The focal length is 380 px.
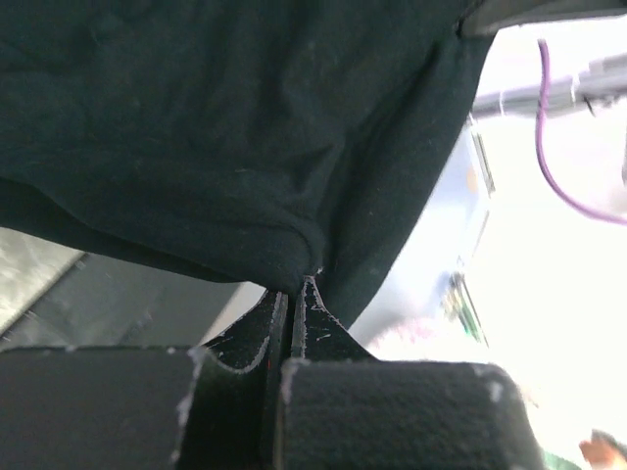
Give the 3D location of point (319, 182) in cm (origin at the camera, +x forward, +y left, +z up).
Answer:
(19.1, -0.4, 2.7)

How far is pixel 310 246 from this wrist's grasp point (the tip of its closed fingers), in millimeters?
29

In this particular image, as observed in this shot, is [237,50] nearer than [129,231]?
No

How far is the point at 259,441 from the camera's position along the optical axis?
0.213 feet

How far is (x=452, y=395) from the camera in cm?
3.1

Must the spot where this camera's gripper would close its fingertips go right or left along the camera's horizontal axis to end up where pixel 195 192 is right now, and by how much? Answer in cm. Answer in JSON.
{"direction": "left", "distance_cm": 5.3}

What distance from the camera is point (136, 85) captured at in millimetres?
218

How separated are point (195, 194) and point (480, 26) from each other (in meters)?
0.16

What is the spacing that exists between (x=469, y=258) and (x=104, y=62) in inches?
28.11

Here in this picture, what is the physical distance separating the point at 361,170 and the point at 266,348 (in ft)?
0.42

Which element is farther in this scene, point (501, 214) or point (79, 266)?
point (501, 214)

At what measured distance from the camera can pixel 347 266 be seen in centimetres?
17.6

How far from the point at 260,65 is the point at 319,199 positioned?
0.280ft

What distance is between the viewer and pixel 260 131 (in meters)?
0.21

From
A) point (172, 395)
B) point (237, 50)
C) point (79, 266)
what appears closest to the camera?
point (172, 395)

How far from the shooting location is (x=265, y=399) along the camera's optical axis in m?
0.06

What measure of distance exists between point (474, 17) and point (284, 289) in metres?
0.16

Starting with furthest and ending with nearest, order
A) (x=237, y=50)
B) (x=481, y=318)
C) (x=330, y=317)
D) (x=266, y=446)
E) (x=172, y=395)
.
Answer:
(x=481, y=318) → (x=237, y=50) → (x=330, y=317) → (x=266, y=446) → (x=172, y=395)

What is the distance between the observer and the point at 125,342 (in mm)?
277

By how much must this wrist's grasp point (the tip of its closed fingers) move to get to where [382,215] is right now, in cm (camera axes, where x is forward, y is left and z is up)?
(3.2, -3.9, 2.8)

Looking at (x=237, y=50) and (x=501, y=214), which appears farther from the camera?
(x=501, y=214)

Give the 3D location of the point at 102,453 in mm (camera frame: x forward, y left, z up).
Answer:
(29, 16, -16)

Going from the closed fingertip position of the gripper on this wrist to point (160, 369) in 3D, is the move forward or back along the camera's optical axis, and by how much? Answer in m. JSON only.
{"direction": "back", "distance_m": 0.117}

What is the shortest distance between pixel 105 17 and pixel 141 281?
17.3 centimetres

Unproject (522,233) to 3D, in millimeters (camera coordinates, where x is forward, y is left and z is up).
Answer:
(863, -477, 9)

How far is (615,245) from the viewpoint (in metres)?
0.76

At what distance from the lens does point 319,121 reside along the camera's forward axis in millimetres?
196
